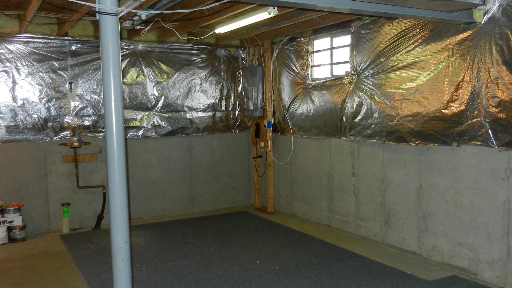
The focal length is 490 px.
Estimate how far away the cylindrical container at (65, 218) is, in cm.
607.7
